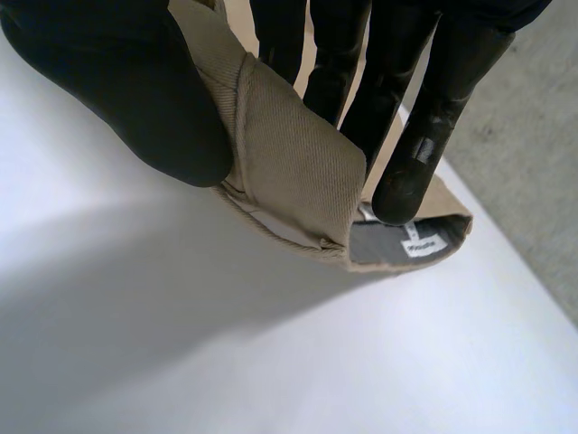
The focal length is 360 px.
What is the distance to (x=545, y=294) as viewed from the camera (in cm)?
54.4

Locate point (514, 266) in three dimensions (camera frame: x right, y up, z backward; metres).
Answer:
(0.346, -0.079, -0.534)

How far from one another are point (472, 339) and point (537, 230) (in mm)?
263

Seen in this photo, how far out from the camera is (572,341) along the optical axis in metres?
0.52

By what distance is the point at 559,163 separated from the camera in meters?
0.51

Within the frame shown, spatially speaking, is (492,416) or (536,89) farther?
(536,89)

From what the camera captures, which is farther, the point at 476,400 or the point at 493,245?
the point at 493,245

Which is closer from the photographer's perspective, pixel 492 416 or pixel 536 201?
pixel 492 416

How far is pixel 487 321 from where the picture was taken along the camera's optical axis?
0.42 meters

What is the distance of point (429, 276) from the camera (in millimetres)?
402

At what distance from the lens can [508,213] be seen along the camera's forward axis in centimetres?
56.0

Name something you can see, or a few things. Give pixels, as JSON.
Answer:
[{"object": "small white label", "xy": [420, 247]}]

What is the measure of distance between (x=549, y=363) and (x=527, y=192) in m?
0.24

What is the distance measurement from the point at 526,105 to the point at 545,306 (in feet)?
0.98

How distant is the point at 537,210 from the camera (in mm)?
536

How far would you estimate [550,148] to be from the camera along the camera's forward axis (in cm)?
51.0

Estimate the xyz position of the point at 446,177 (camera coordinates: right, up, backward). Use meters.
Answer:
(0.255, 0.058, -0.563)

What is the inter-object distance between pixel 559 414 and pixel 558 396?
0.02 m
